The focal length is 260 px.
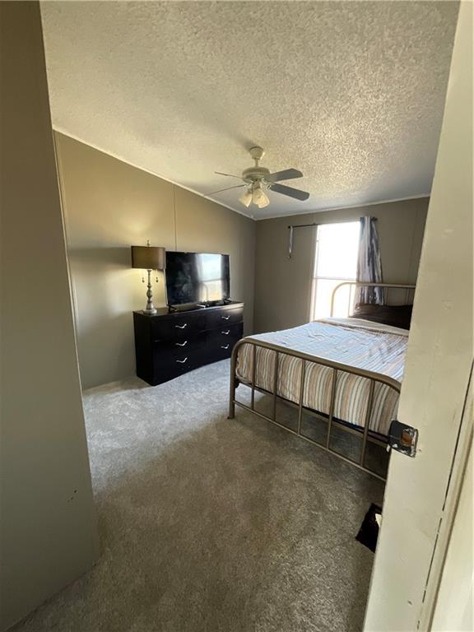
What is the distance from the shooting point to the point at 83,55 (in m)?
1.58

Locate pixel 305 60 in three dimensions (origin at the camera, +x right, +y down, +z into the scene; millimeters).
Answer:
(367, -1366, 1387)

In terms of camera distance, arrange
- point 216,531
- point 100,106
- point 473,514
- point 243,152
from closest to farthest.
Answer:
point 473,514 < point 216,531 < point 100,106 < point 243,152

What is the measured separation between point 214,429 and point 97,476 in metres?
0.91

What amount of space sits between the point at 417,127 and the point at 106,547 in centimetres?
321

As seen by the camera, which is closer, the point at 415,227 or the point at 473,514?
the point at 473,514

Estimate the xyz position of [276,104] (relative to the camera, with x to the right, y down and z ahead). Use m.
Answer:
(0.27, -1.42, 1.75)

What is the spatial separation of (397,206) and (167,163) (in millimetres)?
2920

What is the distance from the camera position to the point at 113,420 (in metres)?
2.40

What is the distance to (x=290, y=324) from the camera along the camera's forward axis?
459 cm

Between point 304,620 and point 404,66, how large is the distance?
104 inches

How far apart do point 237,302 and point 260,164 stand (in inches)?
78.7

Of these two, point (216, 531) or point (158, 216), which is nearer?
point (216, 531)

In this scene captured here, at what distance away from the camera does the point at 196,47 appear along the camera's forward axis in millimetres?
1409

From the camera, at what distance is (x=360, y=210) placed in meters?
3.69

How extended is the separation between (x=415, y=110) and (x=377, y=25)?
72 cm

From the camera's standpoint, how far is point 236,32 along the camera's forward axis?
4.25ft

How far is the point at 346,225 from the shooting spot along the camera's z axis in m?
3.84

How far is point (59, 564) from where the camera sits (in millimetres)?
1117

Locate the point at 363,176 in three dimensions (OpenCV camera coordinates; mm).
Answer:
(1335, -1474, 2740)

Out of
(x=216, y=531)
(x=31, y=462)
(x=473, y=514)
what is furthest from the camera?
(x=216, y=531)

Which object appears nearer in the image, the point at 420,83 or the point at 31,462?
the point at 31,462

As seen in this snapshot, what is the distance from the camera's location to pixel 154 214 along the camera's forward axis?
3314 millimetres
